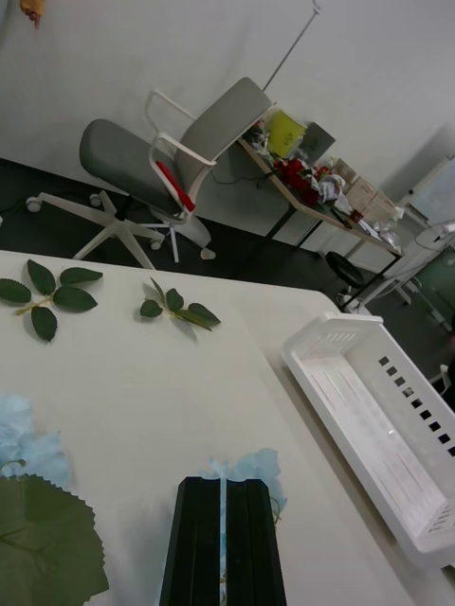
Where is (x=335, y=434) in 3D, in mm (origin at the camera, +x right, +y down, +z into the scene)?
(167, 200, 564)

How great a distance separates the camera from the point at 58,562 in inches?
8.94

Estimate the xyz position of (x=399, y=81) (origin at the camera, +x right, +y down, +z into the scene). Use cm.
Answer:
(120.1, -153.3, 253.8)

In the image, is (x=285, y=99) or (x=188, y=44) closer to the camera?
(x=188, y=44)

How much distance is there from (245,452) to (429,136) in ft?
11.725

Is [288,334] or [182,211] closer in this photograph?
[288,334]

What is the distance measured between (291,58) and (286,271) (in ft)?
5.066

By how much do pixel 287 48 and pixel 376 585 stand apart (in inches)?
91.75

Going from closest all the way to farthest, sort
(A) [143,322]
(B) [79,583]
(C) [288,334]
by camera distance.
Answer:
1. (B) [79,583]
2. (A) [143,322]
3. (C) [288,334]

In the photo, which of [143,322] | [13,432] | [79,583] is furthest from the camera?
[143,322]

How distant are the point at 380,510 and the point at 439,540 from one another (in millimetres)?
81

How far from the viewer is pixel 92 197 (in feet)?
6.563

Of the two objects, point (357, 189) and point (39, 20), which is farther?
point (357, 189)

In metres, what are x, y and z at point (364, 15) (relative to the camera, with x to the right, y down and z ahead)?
(0.780, -1.618, 2.061)

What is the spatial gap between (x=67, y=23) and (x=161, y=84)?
479mm

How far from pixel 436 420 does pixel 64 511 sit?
0.688 m

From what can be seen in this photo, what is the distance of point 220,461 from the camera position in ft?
1.407

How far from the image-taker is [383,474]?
60.5 centimetres

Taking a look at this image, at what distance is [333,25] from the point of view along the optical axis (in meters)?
2.021

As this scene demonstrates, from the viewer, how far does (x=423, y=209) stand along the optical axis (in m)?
3.547

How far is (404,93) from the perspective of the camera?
8.629ft

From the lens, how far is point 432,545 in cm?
48.3

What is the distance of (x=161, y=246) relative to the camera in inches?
84.60
